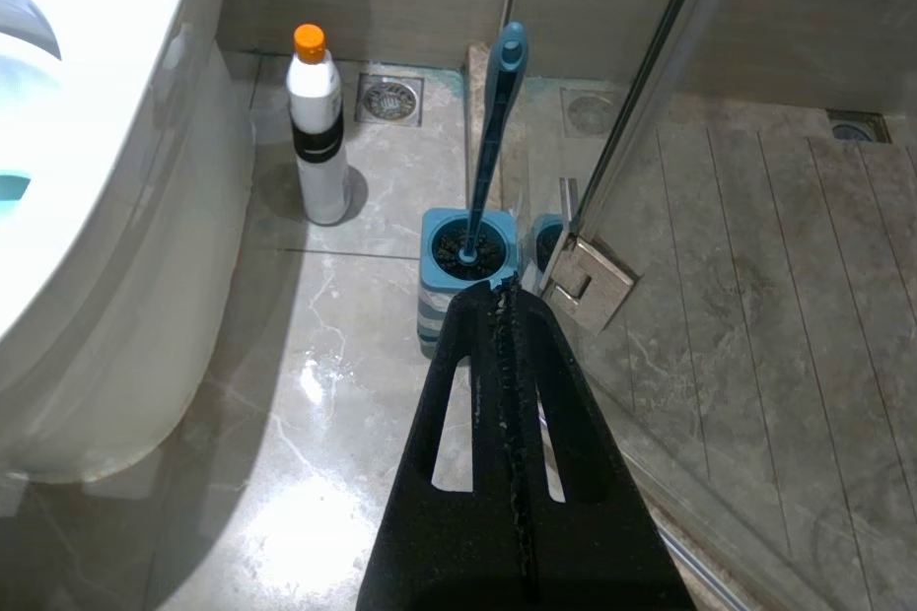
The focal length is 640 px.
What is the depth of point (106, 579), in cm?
64.9
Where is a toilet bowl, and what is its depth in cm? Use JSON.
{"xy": [26, 131], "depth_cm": 54.4}
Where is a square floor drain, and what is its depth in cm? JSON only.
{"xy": [389, 95], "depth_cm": 94.4}
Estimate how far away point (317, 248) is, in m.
0.823
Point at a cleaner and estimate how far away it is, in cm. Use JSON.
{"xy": [311, 75], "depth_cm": 64.5}
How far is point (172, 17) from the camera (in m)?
0.436
